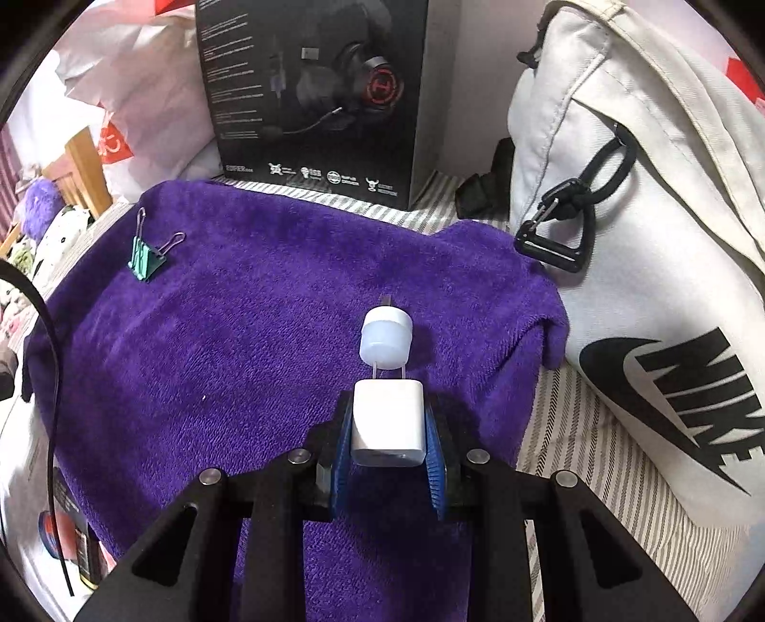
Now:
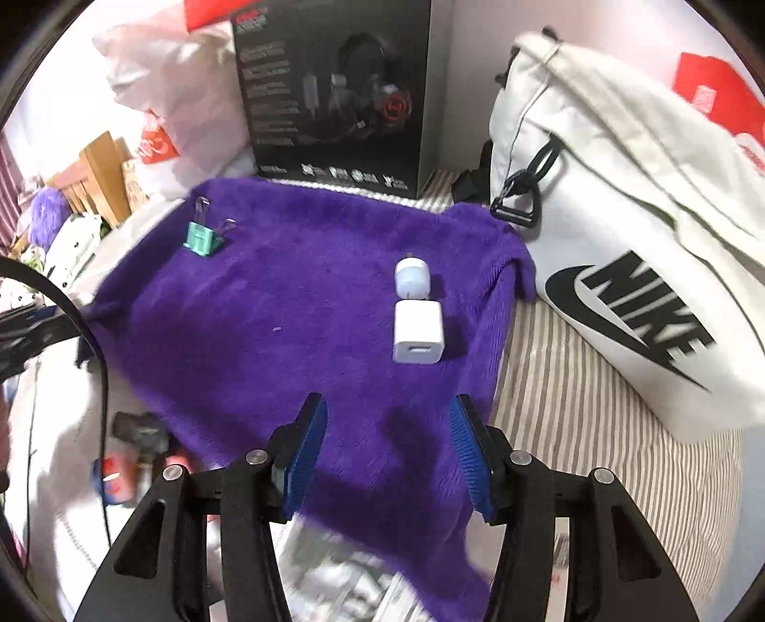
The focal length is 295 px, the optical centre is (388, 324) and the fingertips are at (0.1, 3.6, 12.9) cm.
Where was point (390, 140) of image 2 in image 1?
[375, 133]
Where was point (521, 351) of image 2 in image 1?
[537, 440]
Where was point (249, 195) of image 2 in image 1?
[199, 203]
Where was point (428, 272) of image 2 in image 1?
[408, 330]
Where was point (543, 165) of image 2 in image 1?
[609, 175]
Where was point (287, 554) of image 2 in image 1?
out of view
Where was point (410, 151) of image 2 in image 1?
[402, 146]
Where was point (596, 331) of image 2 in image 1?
[641, 421]
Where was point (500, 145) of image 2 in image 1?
[531, 140]
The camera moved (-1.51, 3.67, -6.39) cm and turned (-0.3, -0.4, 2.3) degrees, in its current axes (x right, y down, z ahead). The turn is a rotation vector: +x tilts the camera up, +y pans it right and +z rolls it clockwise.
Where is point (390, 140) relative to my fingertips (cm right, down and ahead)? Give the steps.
Match in image 1: (375, 133)
Lens distortion: too large to triangulate
Estimated depth ≈ 23.6 cm
Right of the camera ≈ 0.2 cm
Down from the camera ≈ -17.2 cm
From the fingertips = (right, down, depth) - fingertips = (0.2, -17.2, 23.6) - (0.1, 3.6, 12.9) = (0.1, -20.8, 10.7) cm
Between the fingers? no
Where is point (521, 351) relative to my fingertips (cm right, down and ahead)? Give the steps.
Match in image 1: (537, 440)
Lens distortion: too large to triangulate
Estimated depth ≈ 18.7 cm
Right of the camera ≈ 9.1 cm
Down from the camera ≈ 1.9 cm
From the fingertips = (right, down, depth) - fingertips = (9.1, 1.9, 18.7) - (0.1, 3.6, 12.9) = (9.0, -1.7, 5.8) cm
Between the fingers? no
